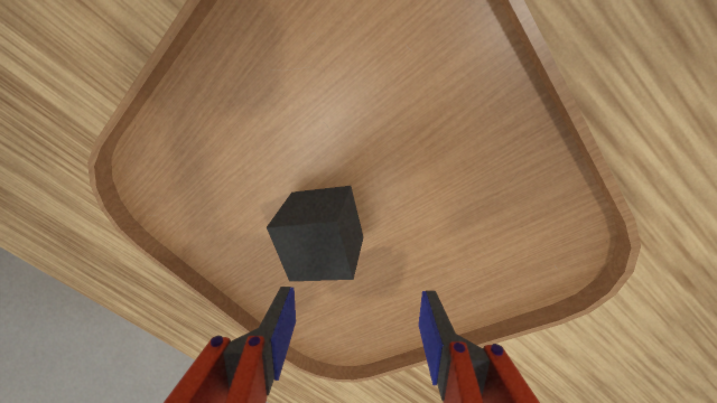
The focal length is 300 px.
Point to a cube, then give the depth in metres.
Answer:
(318,234), 0.171 metres

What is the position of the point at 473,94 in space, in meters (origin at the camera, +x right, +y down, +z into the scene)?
(0.062, -0.058, 0.161)

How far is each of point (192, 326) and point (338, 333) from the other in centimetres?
16.8

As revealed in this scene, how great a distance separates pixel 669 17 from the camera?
0.442 ft

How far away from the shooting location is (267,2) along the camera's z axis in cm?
15.5

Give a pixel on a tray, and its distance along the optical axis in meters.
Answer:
(412, 149), 0.182 meters

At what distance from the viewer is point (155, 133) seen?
0.675 feet

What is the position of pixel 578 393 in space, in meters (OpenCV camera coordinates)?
(0.206, 0.179, 0.280)

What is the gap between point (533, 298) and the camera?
0.742 ft

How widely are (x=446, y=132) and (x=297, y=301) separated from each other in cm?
19.6

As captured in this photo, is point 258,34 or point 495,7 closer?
point 495,7

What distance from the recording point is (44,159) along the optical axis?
9.37 inches

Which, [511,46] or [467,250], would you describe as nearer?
[511,46]

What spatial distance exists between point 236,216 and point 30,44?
0.165 metres

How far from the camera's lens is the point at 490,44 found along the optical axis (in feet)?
0.486

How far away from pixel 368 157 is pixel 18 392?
575 millimetres

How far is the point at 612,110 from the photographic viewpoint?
15.7cm

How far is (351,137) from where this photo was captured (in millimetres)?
184
